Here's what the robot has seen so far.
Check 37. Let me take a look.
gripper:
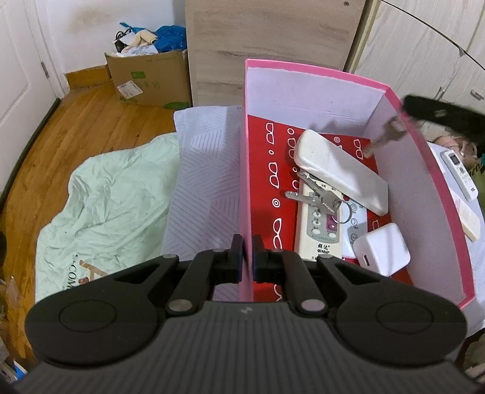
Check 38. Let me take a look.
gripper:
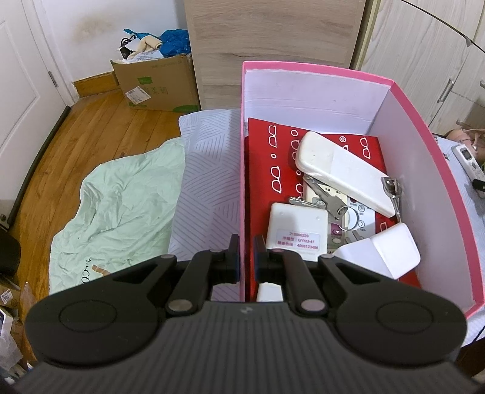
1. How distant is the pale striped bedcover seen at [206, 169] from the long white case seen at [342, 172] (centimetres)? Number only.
16.2
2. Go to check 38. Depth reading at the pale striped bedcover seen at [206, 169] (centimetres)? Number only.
27.9
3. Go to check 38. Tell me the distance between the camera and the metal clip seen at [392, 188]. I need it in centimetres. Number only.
23.8
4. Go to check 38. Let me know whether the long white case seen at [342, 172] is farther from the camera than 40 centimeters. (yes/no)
No
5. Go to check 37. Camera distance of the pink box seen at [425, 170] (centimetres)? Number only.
19.1
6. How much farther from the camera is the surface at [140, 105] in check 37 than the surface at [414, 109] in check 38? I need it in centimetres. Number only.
65.8
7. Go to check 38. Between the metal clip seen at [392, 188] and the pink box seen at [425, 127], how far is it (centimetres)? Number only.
8.7
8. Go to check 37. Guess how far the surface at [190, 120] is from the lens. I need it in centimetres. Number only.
34.1
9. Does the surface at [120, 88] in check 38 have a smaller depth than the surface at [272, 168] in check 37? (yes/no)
No
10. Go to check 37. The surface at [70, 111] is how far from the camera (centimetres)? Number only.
85.3
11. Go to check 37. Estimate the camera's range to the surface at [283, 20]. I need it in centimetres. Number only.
45.1
